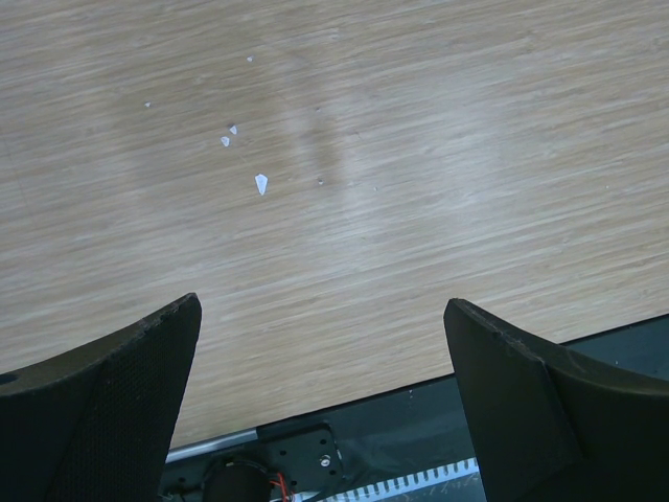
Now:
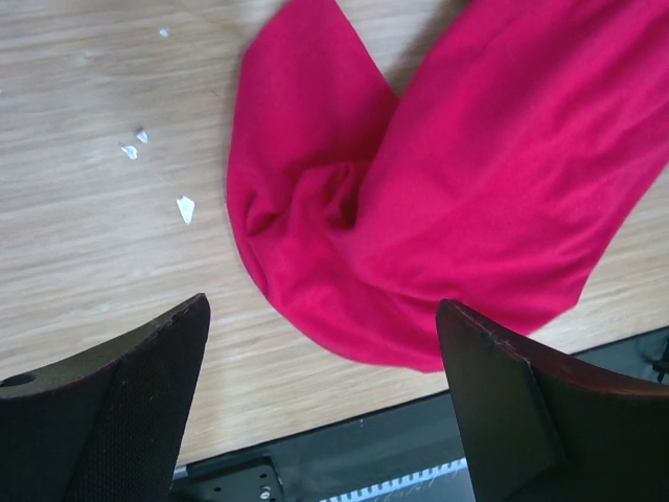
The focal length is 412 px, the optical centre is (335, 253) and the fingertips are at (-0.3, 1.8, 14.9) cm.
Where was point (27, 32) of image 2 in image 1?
[169, 66]
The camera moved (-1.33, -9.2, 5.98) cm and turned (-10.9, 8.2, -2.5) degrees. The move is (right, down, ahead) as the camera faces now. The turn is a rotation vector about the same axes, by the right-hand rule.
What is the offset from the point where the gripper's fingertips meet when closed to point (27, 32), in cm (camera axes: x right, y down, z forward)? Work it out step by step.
In image 1: (169, 66)
Lens distortion: small
Without the rotation = (169, 66) rotated by (10.9, -8.2, 2.5) degrees = (81, -69)
Parallax in y = -69 - 32 = -101 px
Pixels from centre = -69 - 253 = -322 px
Depth = (focal length × move down - pixels from centre × move ahead) / parallax = (412 × (-9.2) - (-322) × 5.98) / (-101) = (-3790.4 - (-1925.56)) / (-101) = -1864.84 / (-101) = 18.5 cm
Right of the camera ≈ -14.0 cm
Down from the camera ≈ -10.1 cm
Offset = (right, down, depth) - fingertips = (-14.0, -10.1, 18.5) - (-0.3, 1.8, 14.9) = (-13.7, -11.9, 3.6) cm
If I closed now, would that point be between the fingertips? no
